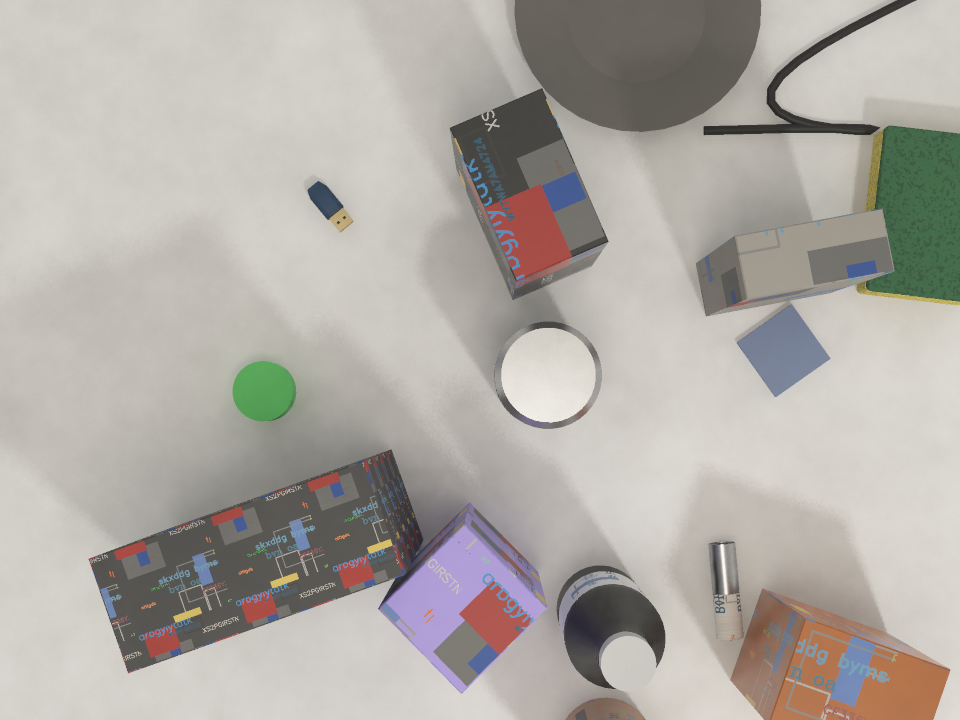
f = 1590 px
Any idea how far the tile located at column 783, row 350 is from the plug located at column 329, row 206? Round it. Spell it out.
thirty-three centimetres
The cylinder located at column 264, row 391 is how far from the camera? Round it. Spell it out.
one hundred seven centimetres
Estimate depth: the tile located at column 783, row 350. Round it. Spell it out.
one hundred nine centimetres
I'd like the distance from the camera to the spot at pixel column 29, row 652. Round it. Spell it out.
one hundred nine centimetres
i need the depth for the can located at column 548, row 375
Round it. Spell it out.
ninety-seven centimetres
distance camera the spot at pixel column 915, row 212
Round it. Spell it out.
one hundred six centimetres
How far back from the lens is the spot at pixel column 873, row 394? Round it. Spell it out.
one hundred nine centimetres
